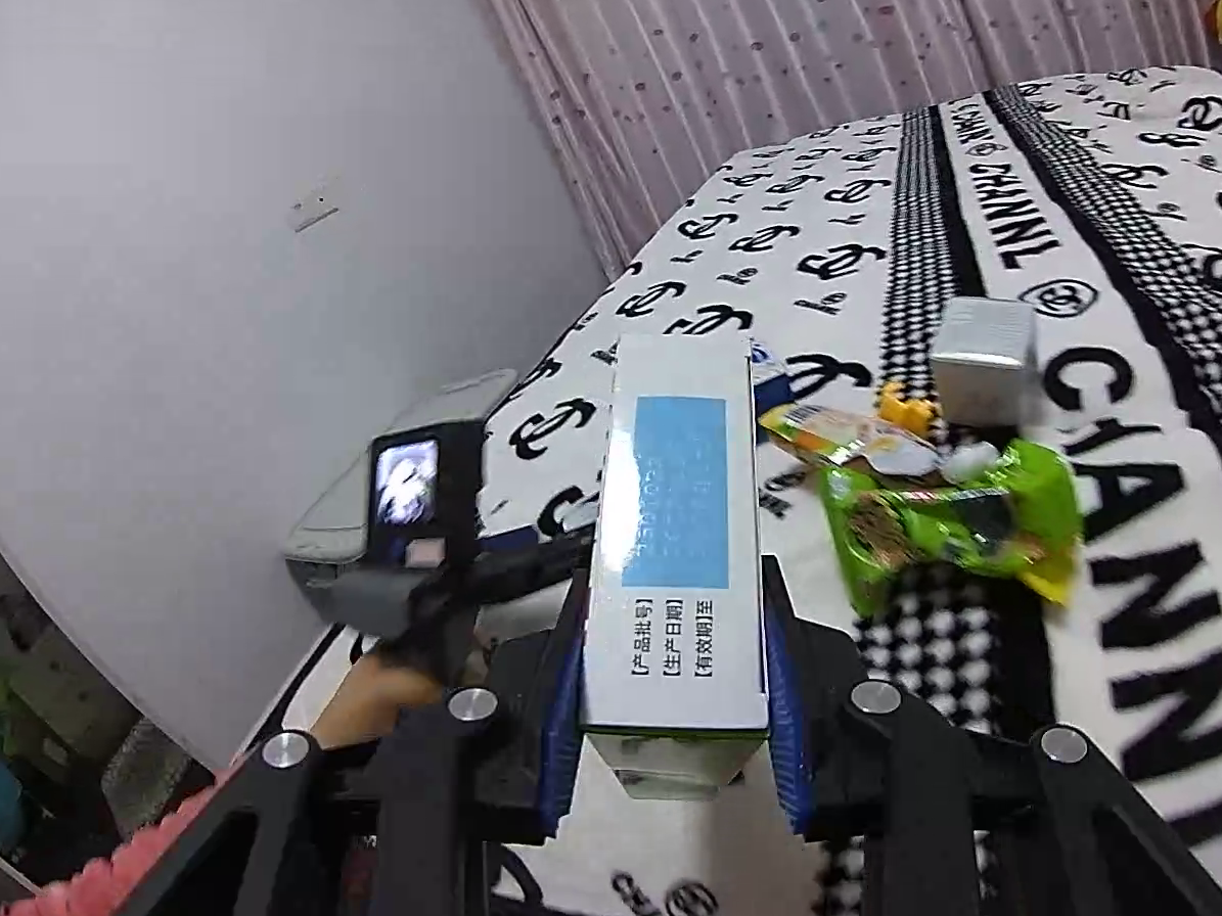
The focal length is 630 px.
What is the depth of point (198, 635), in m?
1.092
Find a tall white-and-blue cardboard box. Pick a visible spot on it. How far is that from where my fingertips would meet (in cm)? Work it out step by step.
Where the fingertips would meet: pixel (682, 603), depth ≈ 12.9 cm
Tall white-and-blue cardboard box: pixel (678, 541), depth ≈ 10.9 cm
Forward = object depth − fingertip depth = 10.9 − 12.9 = -2.0 cm
Right of the fingertips ≈ -0.1 cm
Down from the fingertips ≈ -1.7 cm
Straight-line distance = √(forward² + right² + down²) = √((-2.0)² + (-0.1)² + (-1.7)²) = 2.6 cm
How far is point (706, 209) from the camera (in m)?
1.163
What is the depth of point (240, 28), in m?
1.178
